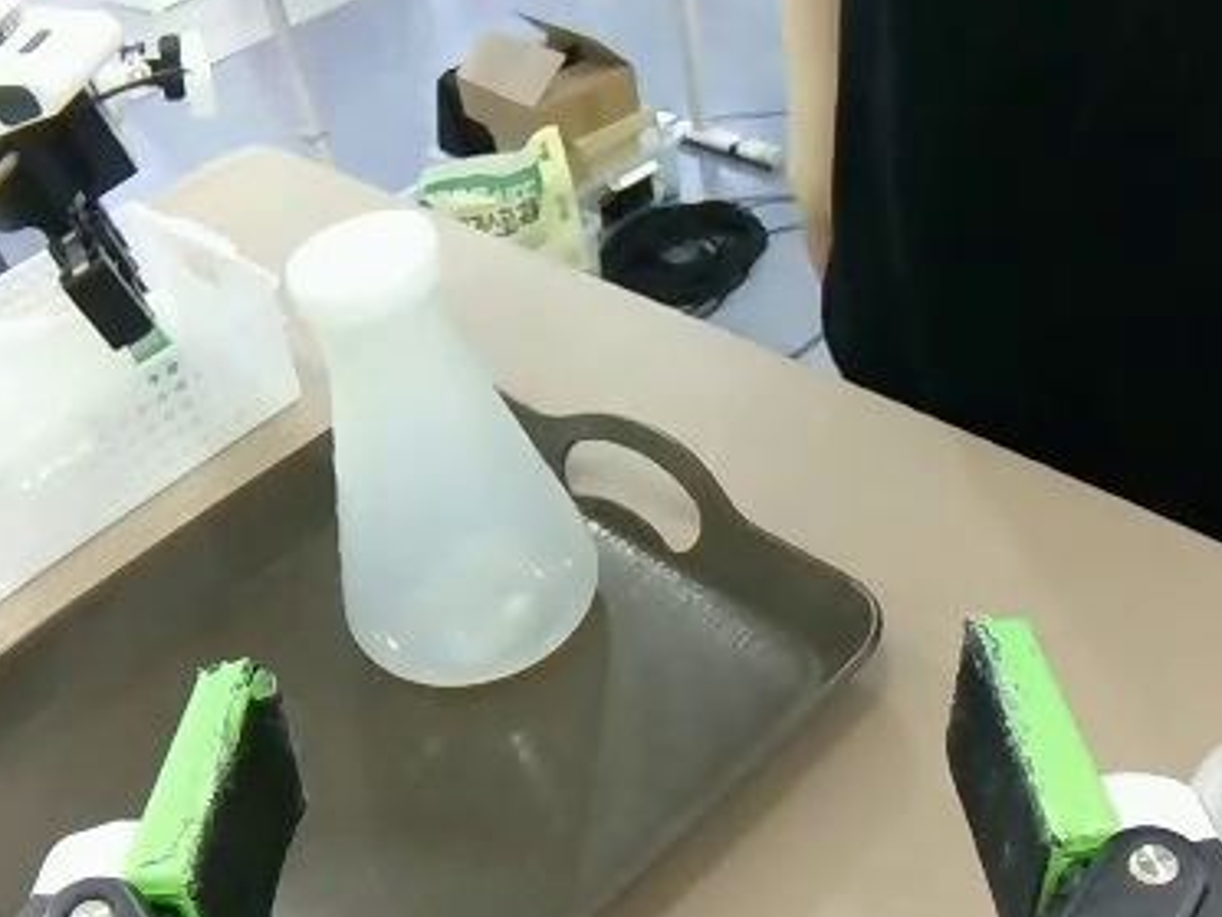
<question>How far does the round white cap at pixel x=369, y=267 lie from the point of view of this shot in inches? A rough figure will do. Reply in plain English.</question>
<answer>Close to 14 in.</answer>
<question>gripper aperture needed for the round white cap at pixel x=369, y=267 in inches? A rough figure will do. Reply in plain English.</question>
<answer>Probably around 2 in.</answer>
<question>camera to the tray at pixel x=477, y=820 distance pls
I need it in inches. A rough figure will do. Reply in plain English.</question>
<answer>The depth is 16 in.</answer>
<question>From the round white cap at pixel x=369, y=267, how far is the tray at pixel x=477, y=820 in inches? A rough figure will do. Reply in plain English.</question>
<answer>About 8 in, straight-line.</answer>
